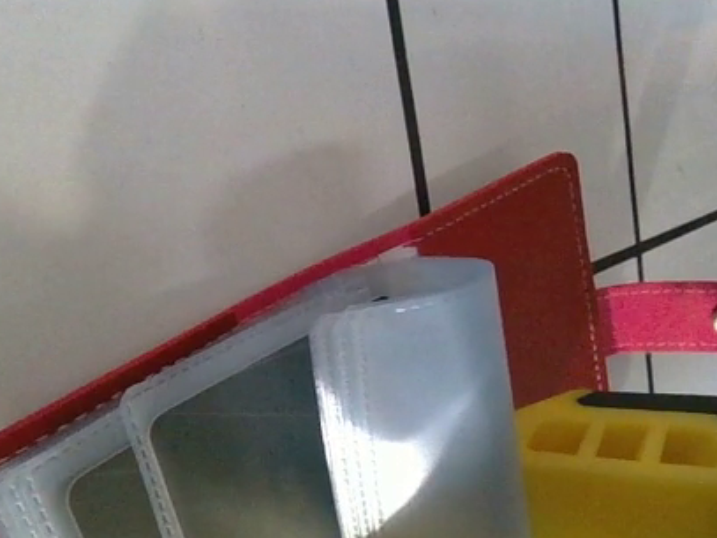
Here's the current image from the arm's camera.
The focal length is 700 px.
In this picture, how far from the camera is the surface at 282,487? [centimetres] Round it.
~11 centimetres
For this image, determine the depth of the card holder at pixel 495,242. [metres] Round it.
~0.17 metres
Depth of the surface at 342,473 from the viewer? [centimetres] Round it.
~10 centimetres
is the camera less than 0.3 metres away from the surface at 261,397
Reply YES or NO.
YES
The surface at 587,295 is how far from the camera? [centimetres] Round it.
~19 centimetres
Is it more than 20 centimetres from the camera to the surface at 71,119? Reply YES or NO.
NO
